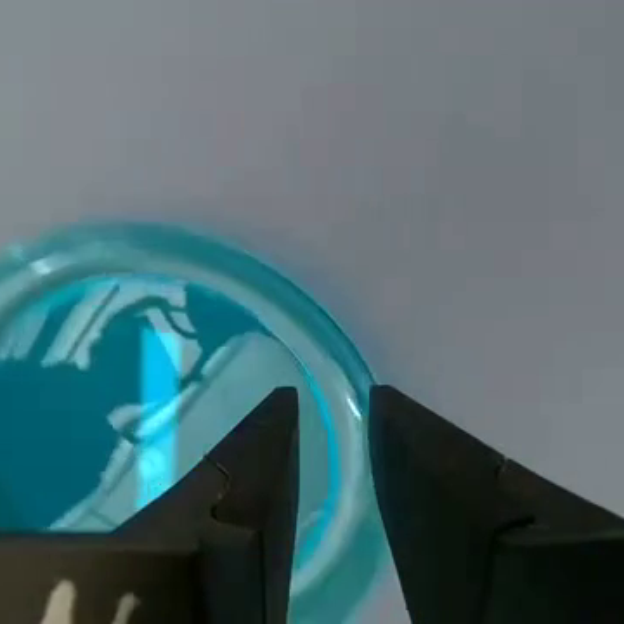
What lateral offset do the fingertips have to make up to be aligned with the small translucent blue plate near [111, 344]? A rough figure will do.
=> 63 millimetres to the left.
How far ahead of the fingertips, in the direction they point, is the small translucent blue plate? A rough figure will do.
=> Roughly 69 millimetres.
